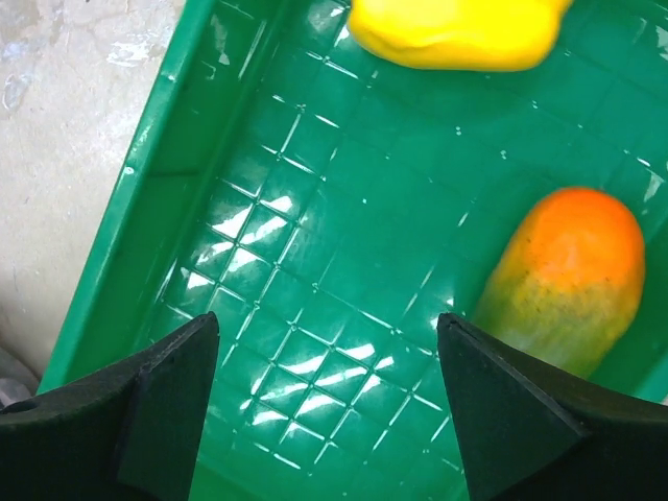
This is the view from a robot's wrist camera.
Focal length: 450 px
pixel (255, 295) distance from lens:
10.4 in
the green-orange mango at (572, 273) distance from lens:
7.3 in
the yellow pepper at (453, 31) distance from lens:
6.7 in
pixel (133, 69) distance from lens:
9.9 in
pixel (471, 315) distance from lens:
9.7 in
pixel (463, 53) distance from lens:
6.9 in
